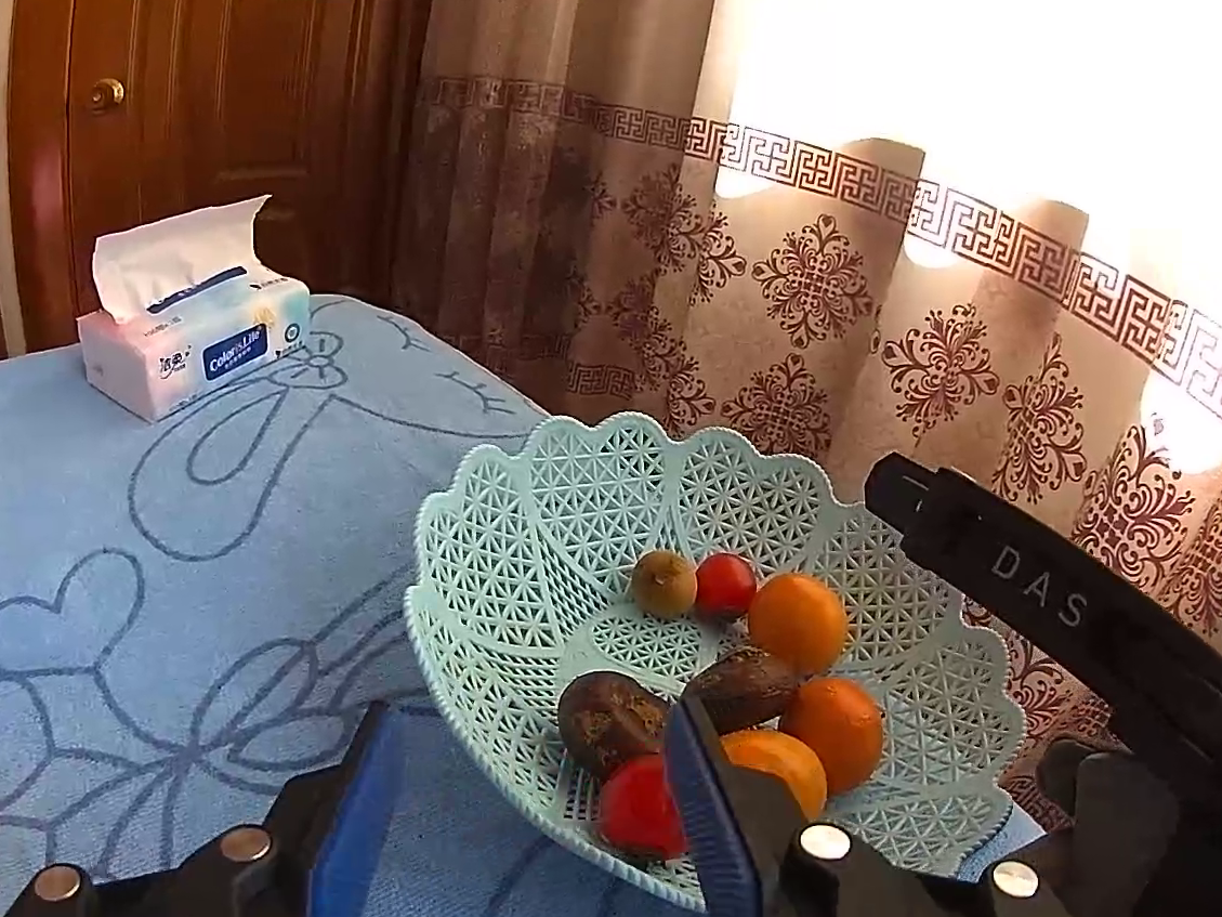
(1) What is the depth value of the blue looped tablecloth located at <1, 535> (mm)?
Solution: 233 millimetres
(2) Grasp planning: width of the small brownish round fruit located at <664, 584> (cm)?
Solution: 2.6 centimetres
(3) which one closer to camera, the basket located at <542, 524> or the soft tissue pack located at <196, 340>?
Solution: the basket
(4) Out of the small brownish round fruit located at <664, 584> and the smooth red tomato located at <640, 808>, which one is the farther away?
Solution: the small brownish round fruit
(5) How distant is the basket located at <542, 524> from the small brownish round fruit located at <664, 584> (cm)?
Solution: 5.2 centimetres
